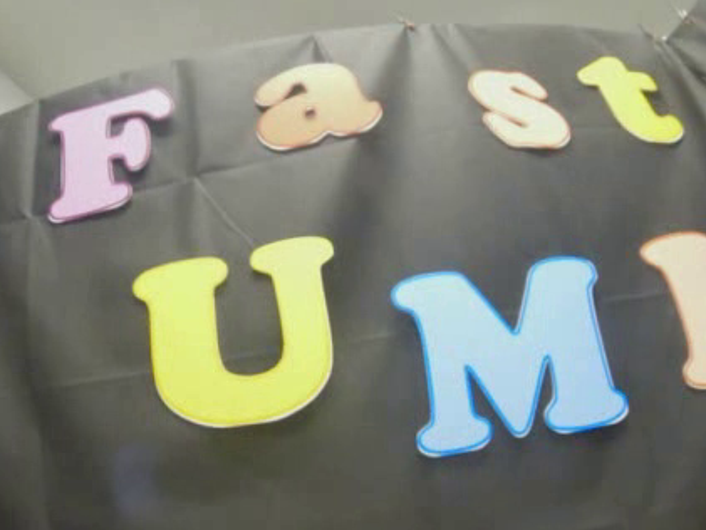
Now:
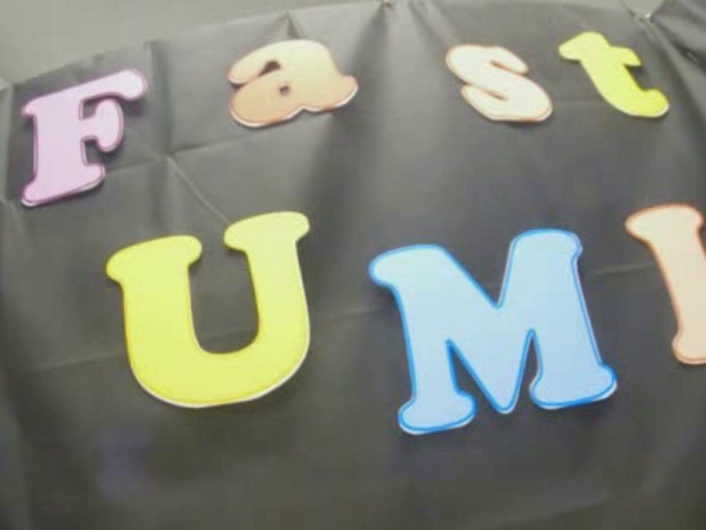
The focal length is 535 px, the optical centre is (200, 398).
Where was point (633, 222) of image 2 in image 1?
[647, 249]
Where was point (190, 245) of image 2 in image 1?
[216, 267]
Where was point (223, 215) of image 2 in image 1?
[249, 238]
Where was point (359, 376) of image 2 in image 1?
[380, 399]
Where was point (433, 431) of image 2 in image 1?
[450, 454]
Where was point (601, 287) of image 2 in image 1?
[615, 314]
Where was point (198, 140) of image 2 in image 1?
[225, 162]
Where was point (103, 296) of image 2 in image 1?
[129, 314]
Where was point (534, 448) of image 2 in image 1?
[547, 471]
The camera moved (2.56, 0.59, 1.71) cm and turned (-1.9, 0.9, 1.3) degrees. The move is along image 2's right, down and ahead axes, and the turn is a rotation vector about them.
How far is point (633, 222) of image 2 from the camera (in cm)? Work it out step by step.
Same point in image 1: (647, 249)
Lens distortion: too large to triangulate
Depth ≈ 67.3 cm
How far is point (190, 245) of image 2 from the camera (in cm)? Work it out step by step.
Same point in image 1: (216, 267)
Lens distortion: too large to triangulate
Depth ≈ 88.2 cm
